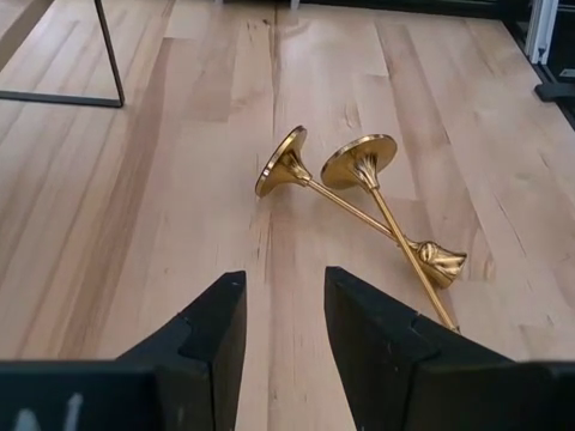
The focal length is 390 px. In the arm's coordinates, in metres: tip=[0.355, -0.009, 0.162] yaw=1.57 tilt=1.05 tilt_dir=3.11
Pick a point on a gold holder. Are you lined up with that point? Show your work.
Gold holder: pixel (285, 171)
Spot straight below the gripper: (255, 423)
Offset right in the image: about 0.021 m
Offset up in the image: about 0.168 m
Image right, in the arm's axes = (cos(yaw), sin(yaw)) = (cos(1.57), sin(1.57)) = (0.001, 1.000)
Image up, in the arm's axes = (-sin(yaw), cos(yaw)) = (-1.000, 0.001)
Move = offset right * image right + offset up * image up = 0.021 * (0.001, 1.000) + 0.168 * (-1.000, 0.001) = (-0.168, 0.021) m
New position = tip + move = (0.355, -0.009) + (-0.168, 0.021) = (0.187, 0.012) m
Length of the move = sqrt((-0.168)^2 + 0.021^2) = 0.169 m
Lined up (within 0.02 m)? 0.169 >= 0.02, so no
